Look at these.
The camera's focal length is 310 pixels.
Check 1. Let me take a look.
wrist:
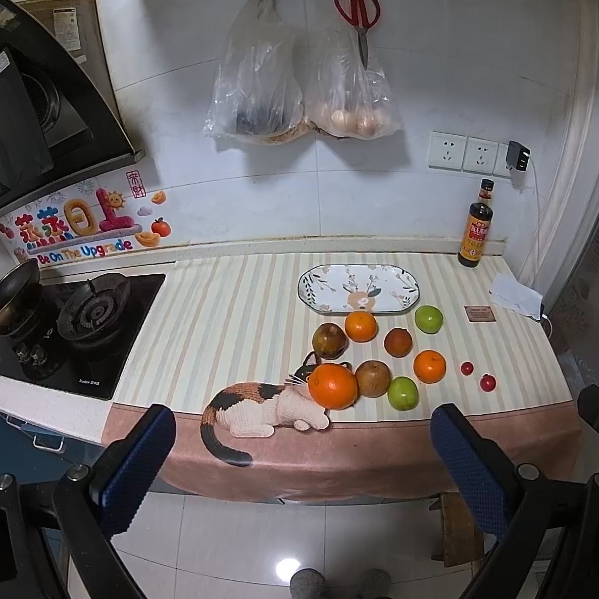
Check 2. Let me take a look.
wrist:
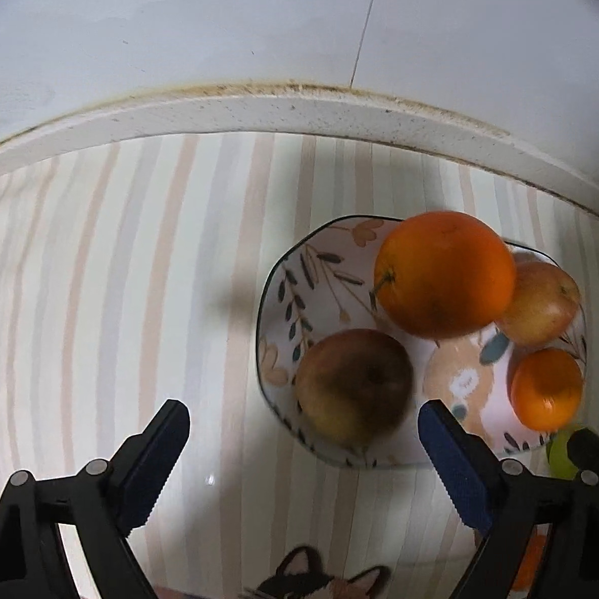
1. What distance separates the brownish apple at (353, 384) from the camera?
13.4cm
